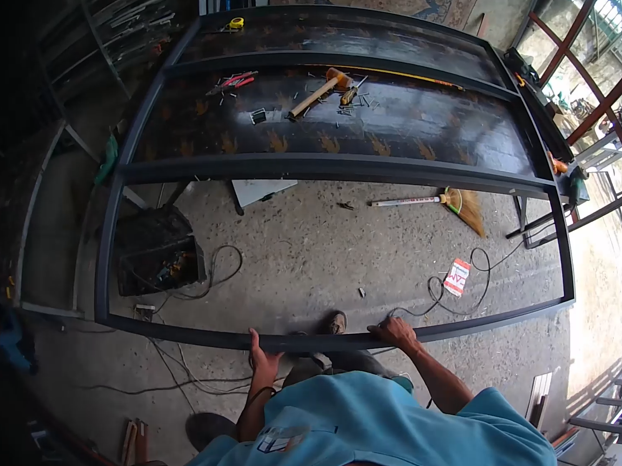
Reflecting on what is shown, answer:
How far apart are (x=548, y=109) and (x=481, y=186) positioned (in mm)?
776

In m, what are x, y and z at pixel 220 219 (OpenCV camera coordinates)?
(-0.562, -0.078, 1.506)

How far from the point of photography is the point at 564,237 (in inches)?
25.74

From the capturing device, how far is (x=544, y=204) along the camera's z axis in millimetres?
1501

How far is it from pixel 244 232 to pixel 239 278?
0.886 ft

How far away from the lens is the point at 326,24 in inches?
40.28

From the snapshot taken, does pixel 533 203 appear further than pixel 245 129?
Yes

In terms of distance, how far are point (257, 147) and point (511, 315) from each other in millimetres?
1056

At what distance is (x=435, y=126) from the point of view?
0.817 meters

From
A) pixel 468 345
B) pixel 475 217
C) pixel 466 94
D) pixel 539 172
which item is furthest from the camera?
pixel 475 217

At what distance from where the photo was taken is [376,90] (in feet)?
2.830

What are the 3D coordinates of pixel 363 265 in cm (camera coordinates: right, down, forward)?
(29.3, 18.7, 142.5)

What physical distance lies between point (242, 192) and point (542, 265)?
7.533ft

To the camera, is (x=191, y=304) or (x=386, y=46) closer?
(x=386, y=46)

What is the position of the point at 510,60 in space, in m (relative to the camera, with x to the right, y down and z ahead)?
(1.221, -1.133, 0.971)

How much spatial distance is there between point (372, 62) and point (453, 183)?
0.635 m

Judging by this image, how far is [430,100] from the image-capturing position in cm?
86.2

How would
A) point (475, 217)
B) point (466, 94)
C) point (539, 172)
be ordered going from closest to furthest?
1. point (539, 172)
2. point (466, 94)
3. point (475, 217)

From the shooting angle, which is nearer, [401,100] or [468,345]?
[401,100]

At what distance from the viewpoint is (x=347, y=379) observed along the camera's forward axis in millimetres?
411

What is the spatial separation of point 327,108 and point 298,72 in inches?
9.56

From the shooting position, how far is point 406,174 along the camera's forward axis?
802 mm

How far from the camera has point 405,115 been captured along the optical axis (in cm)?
82.7
